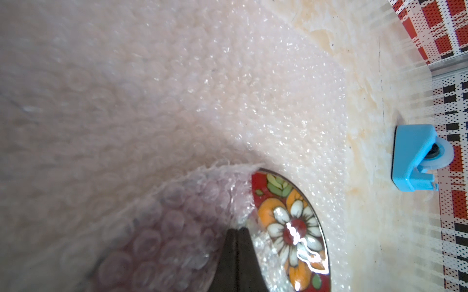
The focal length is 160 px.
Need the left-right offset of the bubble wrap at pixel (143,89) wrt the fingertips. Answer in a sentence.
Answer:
The left/right displacement of the bubble wrap at pixel (143,89) relative to the tool tip is 1.9 inches to the left.
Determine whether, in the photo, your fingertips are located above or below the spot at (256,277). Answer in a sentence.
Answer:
The fingertips appear above the spot at (256,277) in the photo.
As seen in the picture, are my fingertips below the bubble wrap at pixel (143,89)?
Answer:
Yes.
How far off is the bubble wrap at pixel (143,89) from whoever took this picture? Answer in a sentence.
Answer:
The camera's distance to the bubble wrap at pixel (143,89) comes out to 3.4 inches.
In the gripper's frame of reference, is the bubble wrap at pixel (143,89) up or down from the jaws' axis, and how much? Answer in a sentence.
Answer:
The vertical component of the bubble wrap at pixel (143,89)'s offset from the gripper axis, in the wrist image, is 2.9 inches up.
